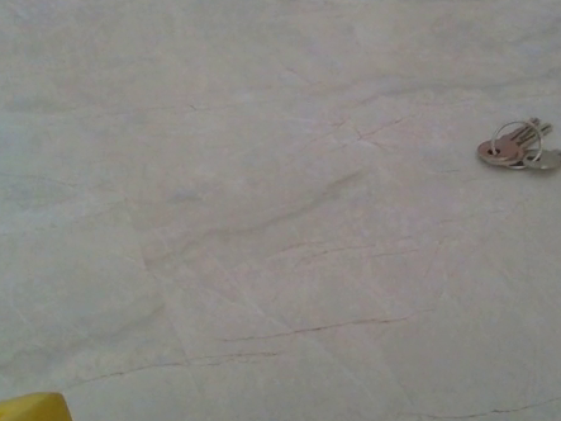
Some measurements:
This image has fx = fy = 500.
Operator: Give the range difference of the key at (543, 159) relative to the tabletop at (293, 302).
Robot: Around 2.7cm deeper.
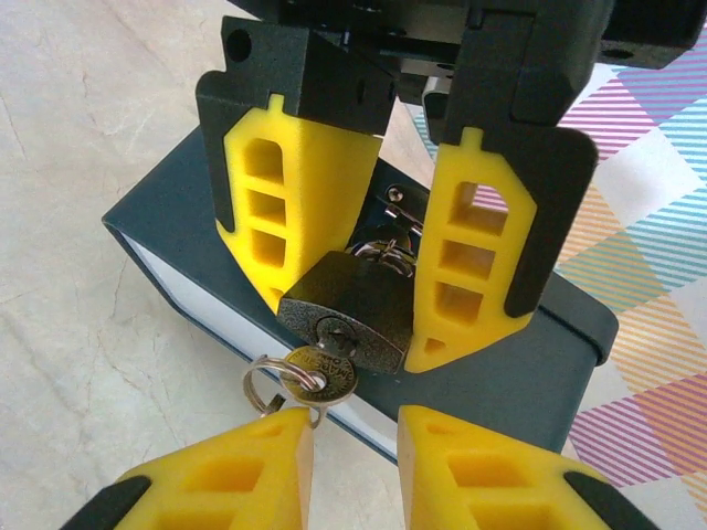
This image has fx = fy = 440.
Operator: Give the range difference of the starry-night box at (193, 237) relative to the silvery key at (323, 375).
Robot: Around 3.0cm deeper.
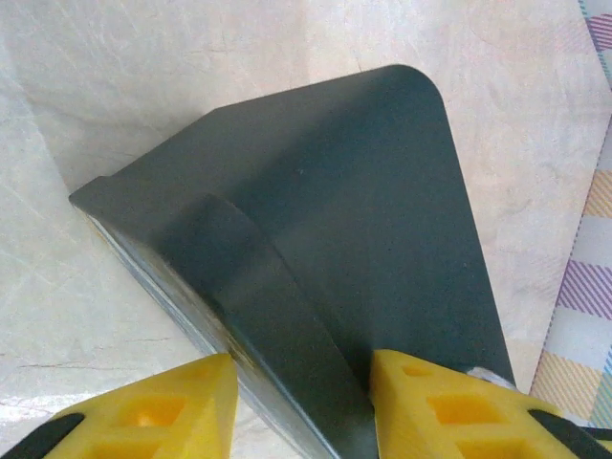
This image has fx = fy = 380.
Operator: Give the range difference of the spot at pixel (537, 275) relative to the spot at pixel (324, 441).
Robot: Around 47.1cm deeper.
